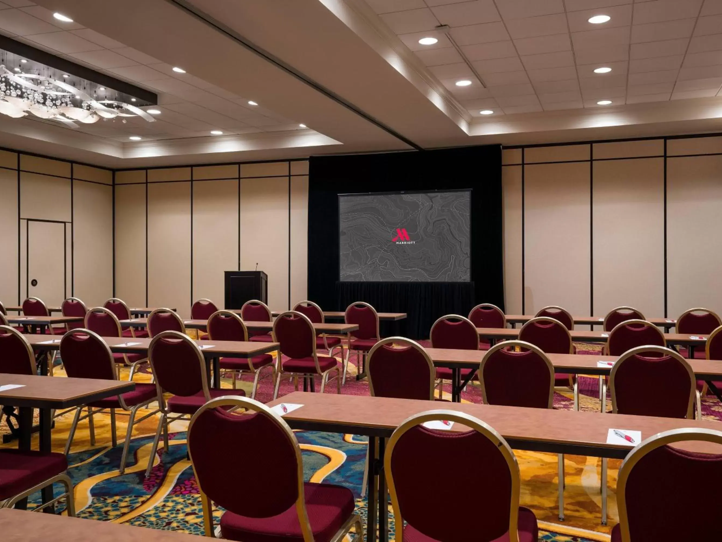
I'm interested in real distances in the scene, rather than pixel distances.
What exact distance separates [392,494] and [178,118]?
30.7 feet

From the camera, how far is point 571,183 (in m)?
10.5

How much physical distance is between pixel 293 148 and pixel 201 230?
3027mm

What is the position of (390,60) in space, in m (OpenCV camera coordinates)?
(0.32, -2.25, 6.63)

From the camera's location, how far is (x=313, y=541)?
6.85ft

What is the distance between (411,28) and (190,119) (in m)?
5.19

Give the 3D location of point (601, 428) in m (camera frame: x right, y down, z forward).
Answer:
(0.92, 0.60, 2.37)

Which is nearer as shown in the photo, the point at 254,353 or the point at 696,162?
the point at 254,353

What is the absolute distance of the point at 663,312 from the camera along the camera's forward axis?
33.0 feet

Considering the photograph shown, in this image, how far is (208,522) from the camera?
2203 mm

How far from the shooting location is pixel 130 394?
424cm

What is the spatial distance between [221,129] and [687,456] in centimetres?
1052

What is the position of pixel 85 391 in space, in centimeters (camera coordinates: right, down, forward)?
(-132, 58, 300)

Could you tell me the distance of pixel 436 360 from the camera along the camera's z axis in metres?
4.06

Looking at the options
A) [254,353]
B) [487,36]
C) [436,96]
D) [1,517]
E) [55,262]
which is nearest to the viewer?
[1,517]

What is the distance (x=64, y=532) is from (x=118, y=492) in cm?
233

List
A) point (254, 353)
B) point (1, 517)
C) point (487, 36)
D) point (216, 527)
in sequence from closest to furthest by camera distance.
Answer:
point (1, 517)
point (216, 527)
point (254, 353)
point (487, 36)

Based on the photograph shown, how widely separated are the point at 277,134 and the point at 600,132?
555 cm

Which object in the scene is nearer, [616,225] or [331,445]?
[331,445]

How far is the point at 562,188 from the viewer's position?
10.6 m

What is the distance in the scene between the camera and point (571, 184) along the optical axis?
10.5 m

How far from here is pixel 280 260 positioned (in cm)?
1245

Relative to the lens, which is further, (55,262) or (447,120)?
(55,262)
